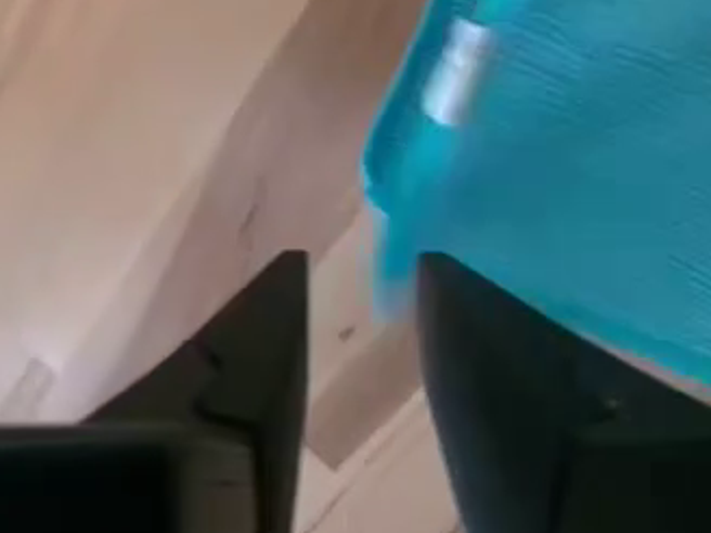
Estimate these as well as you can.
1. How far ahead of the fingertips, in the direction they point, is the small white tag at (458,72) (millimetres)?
70 mm in the pointing direction.
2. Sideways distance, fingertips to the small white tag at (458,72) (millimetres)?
Roughly 26 mm right.
